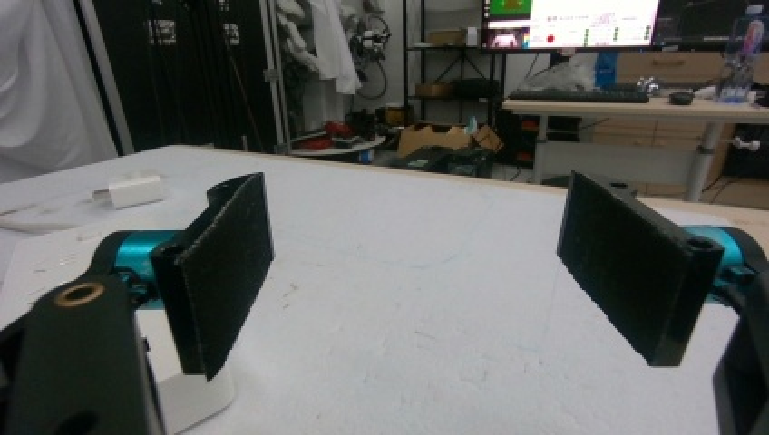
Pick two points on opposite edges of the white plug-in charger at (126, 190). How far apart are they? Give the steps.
Real size ≈ 7.9 cm
Edges: (93, 197), (162, 183)
Size in pixels = √((162 − 93)² + (197 − 183)²) = 70 px
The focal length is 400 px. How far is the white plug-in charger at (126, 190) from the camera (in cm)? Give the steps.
Depth = focal length × real size / size in pixels = 400 × 7.9 / 70 = 45.1 cm
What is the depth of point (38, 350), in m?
0.053
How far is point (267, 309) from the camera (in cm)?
24.5
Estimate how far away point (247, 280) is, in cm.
9.6
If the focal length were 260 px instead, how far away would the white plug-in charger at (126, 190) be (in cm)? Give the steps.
Depth = focal length × real size / size in pixels = 260 × 7.9 / 70 = 29.3 cm
